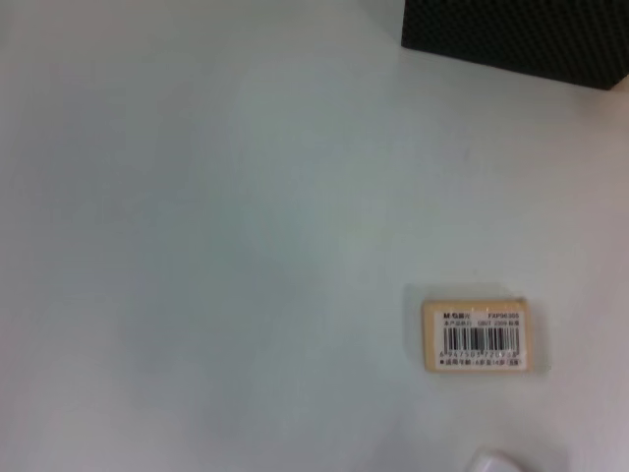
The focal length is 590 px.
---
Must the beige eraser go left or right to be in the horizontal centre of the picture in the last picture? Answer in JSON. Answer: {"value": "left"}
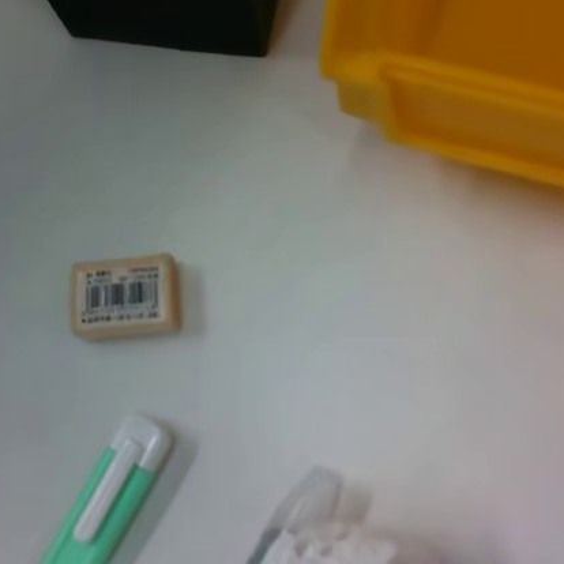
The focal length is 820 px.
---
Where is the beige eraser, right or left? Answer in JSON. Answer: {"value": "left"}
